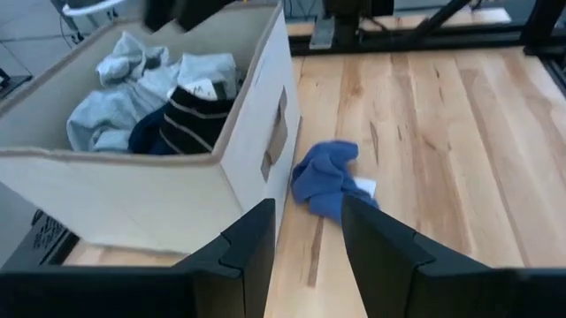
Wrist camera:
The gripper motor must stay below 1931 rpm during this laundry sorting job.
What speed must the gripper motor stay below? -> It must stay below 1931 rpm.
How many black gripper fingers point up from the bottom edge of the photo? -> There are two black gripper fingers.
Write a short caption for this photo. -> A crumpled blue cloth lies on a wooden table beside a white box of clothes.
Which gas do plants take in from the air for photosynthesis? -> Carbon dioxide
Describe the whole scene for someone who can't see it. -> A white box with fabric items inside stands on a light wooden surface, and a blue piece of cloth lies next to it. The black gripper reaches in from the bottom of the view. Dark bars and other equipment can be seen in the background.
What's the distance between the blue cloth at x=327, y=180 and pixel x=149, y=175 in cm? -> 24.1
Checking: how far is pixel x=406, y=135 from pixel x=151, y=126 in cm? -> 39.6
